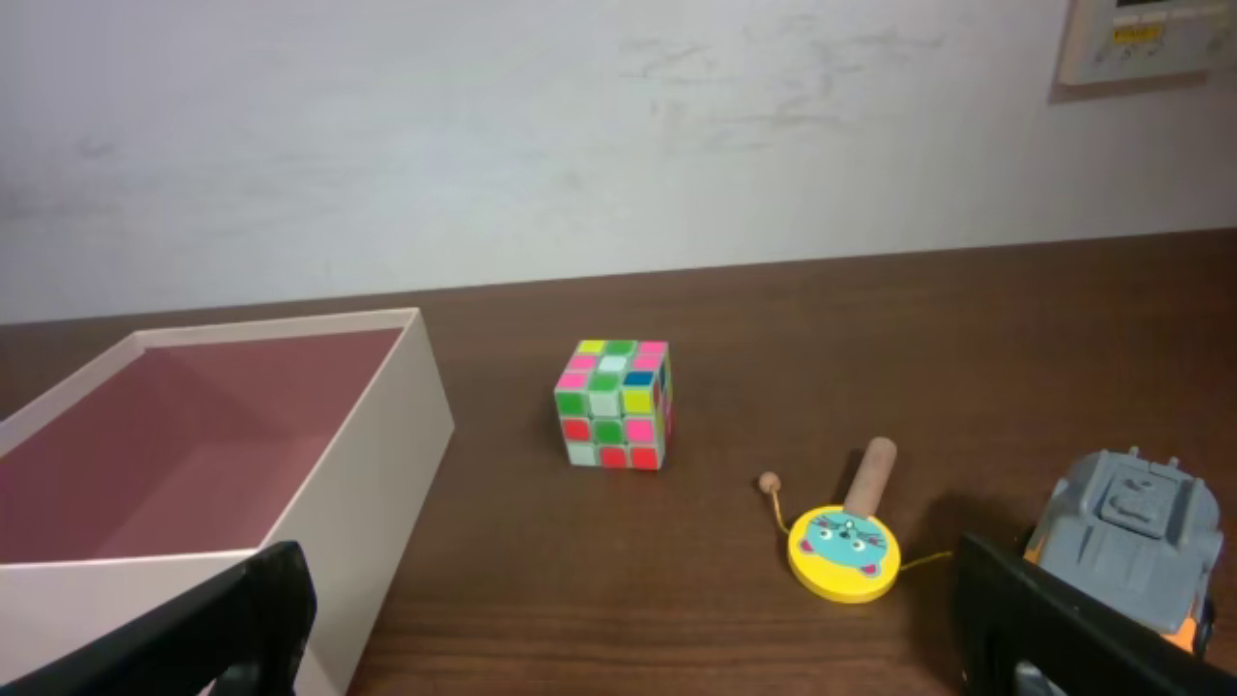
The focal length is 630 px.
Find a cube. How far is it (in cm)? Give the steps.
Pixel: (611, 389)
Opposite edges: (613, 341), (613, 466)
Span in the image = 466 - 341 = 125 px
Real span ≈ 7.6 cm
Depth = focal length · real span / span in the image = 630 · 7.6 / 125 = 38.3 cm
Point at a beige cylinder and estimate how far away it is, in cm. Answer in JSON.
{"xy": [864, 492], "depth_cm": 31.7}
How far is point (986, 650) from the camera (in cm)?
8.4
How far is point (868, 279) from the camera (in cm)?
56.3
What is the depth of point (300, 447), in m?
0.427
